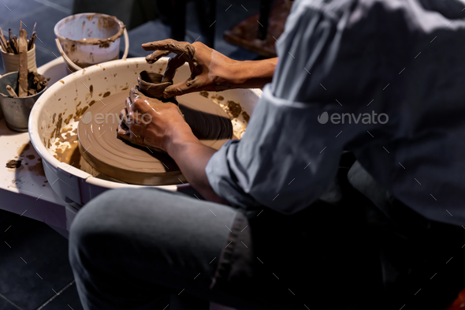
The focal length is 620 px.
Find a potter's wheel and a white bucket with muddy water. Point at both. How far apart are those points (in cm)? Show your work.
Potter's wheel: at (139, 157), depth ≈ 114.6 cm
White bucket with muddy water: at (90, 39), depth ≈ 141.7 cm
Offset across the image ≈ 31.1 cm
Depth offset = 141.7 − 114.6 = 27.1 cm
Straight-line distance = √(offset across the image² + depth offset²) = √(31.1² + 27.1²) = 41.3 cm
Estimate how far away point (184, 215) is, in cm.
80.8
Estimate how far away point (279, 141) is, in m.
0.767
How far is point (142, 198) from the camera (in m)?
0.819
